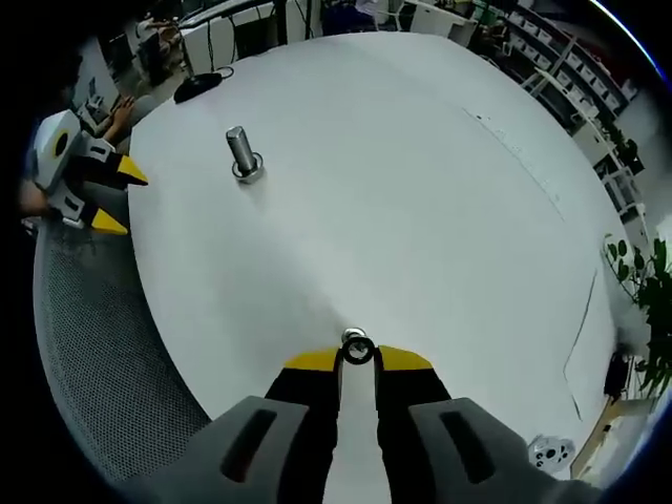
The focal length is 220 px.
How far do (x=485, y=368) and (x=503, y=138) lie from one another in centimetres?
39.7

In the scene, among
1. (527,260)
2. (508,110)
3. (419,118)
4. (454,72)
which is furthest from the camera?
(454,72)

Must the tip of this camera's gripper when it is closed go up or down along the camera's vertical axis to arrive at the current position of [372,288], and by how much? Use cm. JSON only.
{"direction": "up", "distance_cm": 2.1}

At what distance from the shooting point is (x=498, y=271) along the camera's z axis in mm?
216

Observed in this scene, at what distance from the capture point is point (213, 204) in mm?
211

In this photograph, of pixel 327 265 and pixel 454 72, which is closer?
pixel 327 265

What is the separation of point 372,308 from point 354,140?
0.664 ft

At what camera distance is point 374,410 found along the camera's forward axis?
6.31 inches

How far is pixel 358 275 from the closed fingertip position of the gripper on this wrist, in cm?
8.0

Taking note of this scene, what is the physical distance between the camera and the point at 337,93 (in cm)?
29.3

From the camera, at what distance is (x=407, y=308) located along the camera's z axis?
19.5 centimetres

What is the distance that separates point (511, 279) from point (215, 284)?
32.8cm

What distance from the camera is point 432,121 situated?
29.0 cm

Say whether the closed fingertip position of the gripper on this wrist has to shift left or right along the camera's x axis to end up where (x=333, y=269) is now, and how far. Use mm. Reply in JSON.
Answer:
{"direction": "left", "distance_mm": 27}

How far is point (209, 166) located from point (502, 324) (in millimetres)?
404

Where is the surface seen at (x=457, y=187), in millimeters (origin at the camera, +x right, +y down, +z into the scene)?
(134, -79, 248)

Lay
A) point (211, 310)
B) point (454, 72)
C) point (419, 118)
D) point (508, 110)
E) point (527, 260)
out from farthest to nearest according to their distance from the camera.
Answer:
1. point (454, 72)
2. point (508, 110)
3. point (419, 118)
4. point (527, 260)
5. point (211, 310)

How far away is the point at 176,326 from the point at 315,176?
222 millimetres

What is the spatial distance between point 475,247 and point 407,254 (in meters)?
0.086

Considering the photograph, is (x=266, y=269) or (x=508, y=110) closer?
(x=266, y=269)

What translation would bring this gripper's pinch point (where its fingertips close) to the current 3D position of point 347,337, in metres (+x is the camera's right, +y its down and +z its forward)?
(-0.014, 0.019, 0.051)

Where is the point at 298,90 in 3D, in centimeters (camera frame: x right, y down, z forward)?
(-8.7, -26.6, 29.2)

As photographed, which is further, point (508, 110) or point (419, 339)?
point (508, 110)

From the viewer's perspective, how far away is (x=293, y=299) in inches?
7.39

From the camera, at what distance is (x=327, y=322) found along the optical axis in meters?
0.184

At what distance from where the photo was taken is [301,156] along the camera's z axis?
0.788 ft

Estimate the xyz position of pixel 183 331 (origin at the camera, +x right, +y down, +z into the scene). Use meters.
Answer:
(-0.169, 0.082, 0.164)
